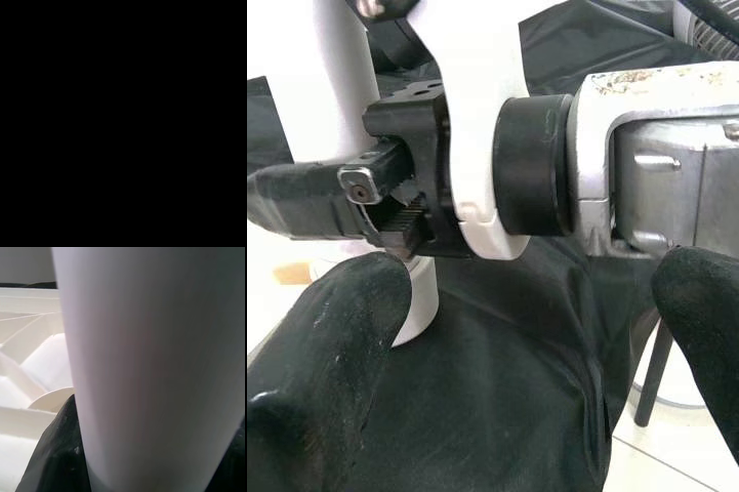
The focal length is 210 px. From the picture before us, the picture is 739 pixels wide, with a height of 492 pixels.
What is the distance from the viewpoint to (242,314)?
43 mm

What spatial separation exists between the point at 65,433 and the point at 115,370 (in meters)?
0.026

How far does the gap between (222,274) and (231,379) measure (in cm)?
2.6

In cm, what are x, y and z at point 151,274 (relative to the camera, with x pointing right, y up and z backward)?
(0.6, 1.9, -4.1)

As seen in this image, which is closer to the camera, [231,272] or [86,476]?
[231,272]

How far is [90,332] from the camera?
2.02 inches

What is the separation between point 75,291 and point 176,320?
0.025 m

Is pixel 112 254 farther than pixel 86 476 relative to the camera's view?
No

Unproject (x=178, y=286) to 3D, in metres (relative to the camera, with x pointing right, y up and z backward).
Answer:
(0.011, 0.017, -0.041)

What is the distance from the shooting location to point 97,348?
5.2 centimetres

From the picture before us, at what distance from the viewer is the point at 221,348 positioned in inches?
1.83

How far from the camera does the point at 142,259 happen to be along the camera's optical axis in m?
0.040

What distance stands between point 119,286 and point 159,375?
22 millimetres

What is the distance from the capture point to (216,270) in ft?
0.129

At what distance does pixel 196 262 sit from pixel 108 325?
0.86 inches

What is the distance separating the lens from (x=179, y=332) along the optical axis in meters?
0.045

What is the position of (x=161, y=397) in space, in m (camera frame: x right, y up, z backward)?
(0.010, -0.007, -0.052)

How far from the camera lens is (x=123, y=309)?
4.5 cm

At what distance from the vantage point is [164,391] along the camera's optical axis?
0.051 metres

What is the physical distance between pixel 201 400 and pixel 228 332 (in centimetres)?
1.8
